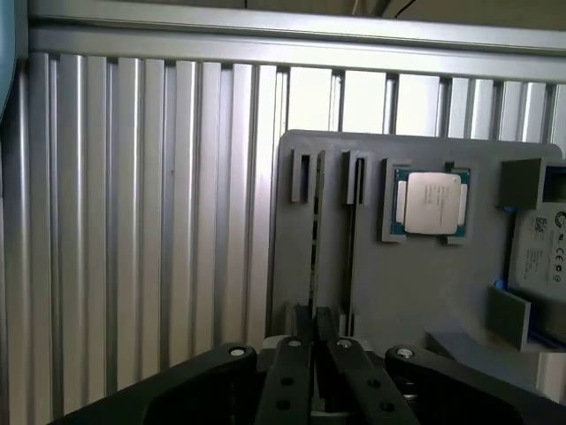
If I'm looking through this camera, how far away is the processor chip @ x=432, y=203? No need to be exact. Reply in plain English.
It's roughly 9 inches from the lens.
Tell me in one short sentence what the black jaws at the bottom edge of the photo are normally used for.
They are used for gripping and holding objects.
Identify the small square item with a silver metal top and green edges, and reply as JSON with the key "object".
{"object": "processor chip"}
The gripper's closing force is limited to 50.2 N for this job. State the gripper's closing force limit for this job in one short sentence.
The closing force is limited to 50.2 N.
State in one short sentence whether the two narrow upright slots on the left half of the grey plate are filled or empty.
The two narrow slots look empty.
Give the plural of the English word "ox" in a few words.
The plural is "oxen".
